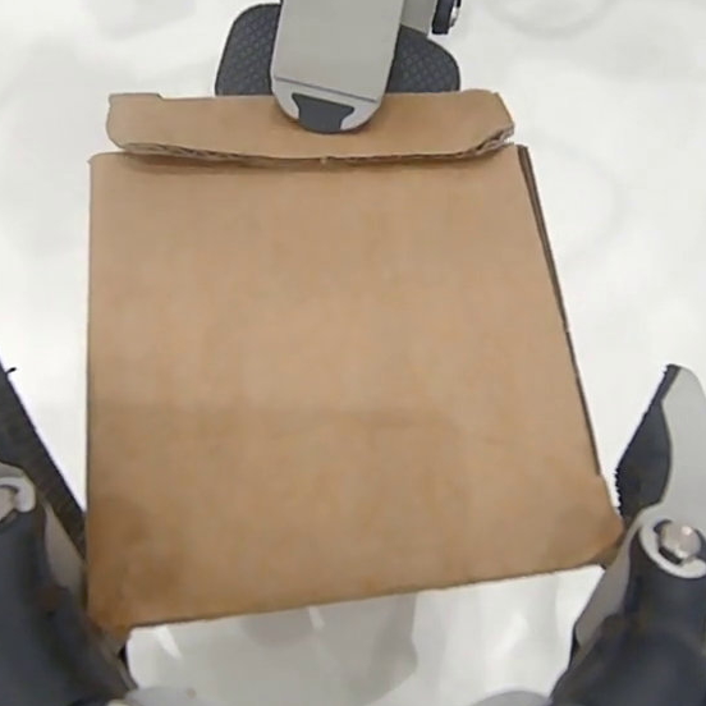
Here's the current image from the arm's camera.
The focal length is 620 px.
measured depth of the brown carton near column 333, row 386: 4 inches
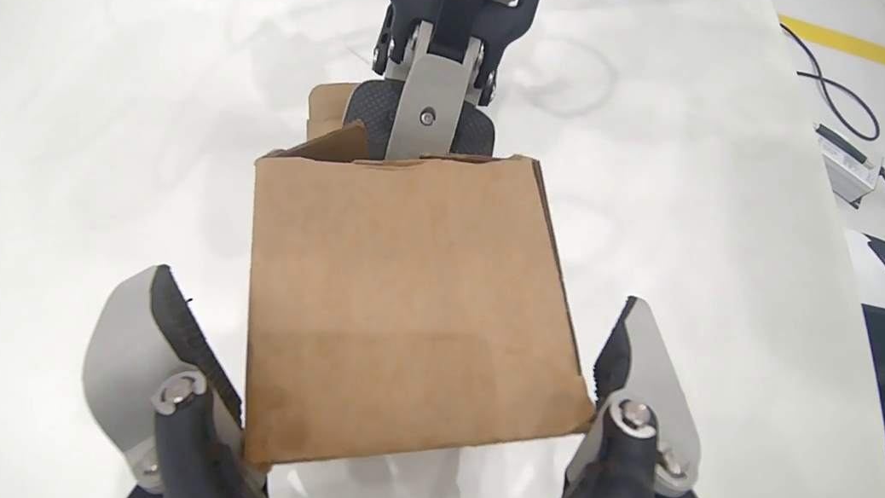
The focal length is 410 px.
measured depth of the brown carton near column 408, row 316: 4 inches
